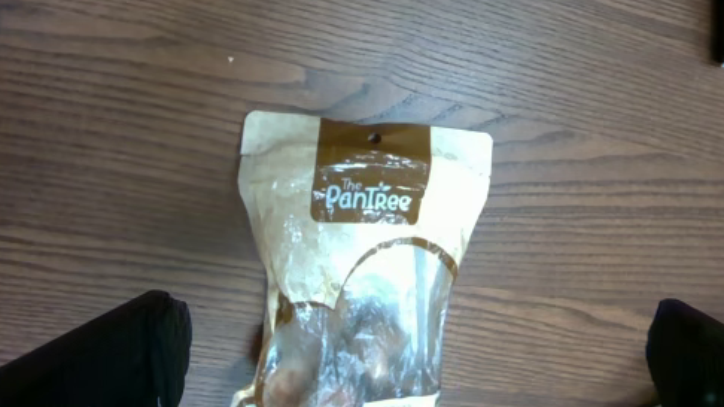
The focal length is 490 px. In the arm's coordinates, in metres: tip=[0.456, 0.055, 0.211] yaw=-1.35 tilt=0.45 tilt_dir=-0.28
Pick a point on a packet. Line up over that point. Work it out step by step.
Packet: pixel (364, 194)
Where the gripper would land: (336, 185)
Error right in the picture ≈ 0.017 m
Error up in the picture ≈ -0.006 m
Picture right, in the arm's axes = (cos(yaw), sin(yaw)) = (cos(-1.35), sin(-1.35)) = (0.219, -0.976)
Picture up, in the arm's axes = (-sin(yaw), cos(yaw)) = (0.976, 0.219)
Move = error right · picture right + error up · picture up = 0.017 · (0.219, -0.976) + (-0.006) · (0.976, 0.219) = (-0.002, -0.018) m
Goal = tip + move = (0.456, 0.055) + (-0.002, -0.018) = (0.454, 0.037) m
Distance to move = √((-0.002)² + (-0.018)²) = 0.018 m
Lined up already (within 0.02 m)? 0.018 < 0.02, so yes
